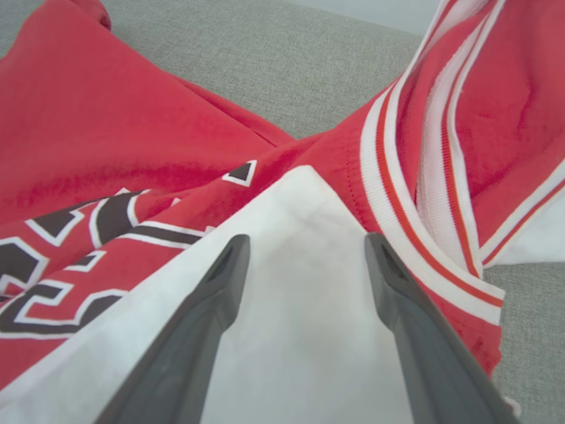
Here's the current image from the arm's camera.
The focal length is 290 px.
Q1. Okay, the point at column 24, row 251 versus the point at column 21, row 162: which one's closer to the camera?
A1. the point at column 24, row 251

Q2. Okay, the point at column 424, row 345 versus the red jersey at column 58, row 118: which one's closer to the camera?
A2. the point at column 424, row 345

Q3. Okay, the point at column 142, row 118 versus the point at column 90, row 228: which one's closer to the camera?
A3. the point at column 90, row 228

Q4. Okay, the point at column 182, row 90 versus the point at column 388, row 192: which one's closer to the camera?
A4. the point at column 388, row 192

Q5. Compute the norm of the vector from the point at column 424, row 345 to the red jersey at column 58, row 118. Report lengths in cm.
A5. 20.2 centimeters

